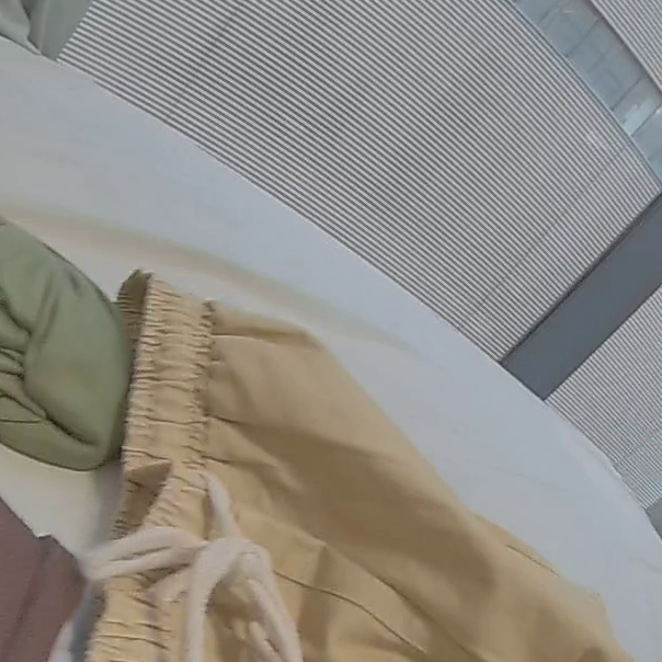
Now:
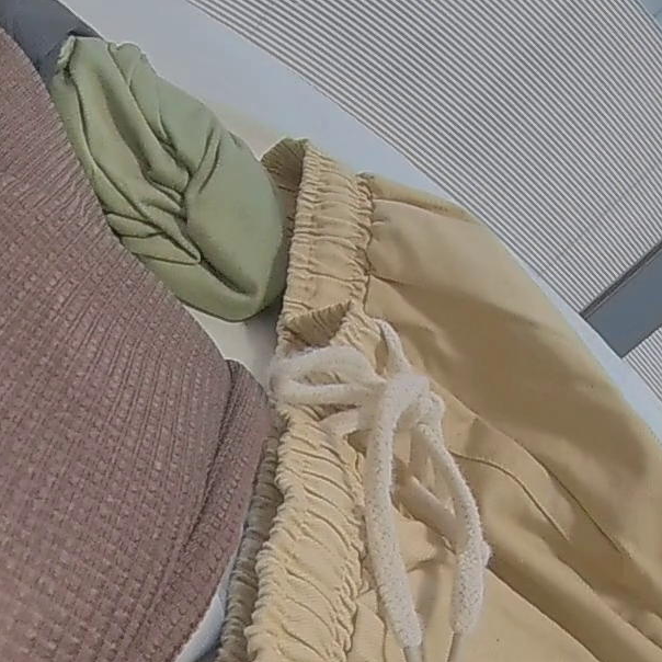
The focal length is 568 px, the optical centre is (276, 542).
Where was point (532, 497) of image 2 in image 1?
[382, 621]
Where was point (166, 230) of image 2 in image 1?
[8, 392]
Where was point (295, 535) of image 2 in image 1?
out of view
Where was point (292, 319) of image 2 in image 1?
[132, 469]
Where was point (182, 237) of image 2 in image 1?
[24, 396]
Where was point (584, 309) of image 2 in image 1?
[510, 351]
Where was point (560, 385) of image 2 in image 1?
[399, 508]
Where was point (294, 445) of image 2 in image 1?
[105, 631]
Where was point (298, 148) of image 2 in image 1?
[145, 282]
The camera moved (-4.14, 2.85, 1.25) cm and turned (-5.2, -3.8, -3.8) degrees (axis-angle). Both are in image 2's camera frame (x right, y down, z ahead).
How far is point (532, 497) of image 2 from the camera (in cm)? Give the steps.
Same point in image 1: (382, 621)
Lens distortion: too large to triangulate
Estimated depth ≈ 19.1 cm
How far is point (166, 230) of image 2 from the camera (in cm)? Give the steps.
Same point in image 1: (8, 392)
Lens distortion: too large to triangulate
Estimated depth ≈ 17.6 cm
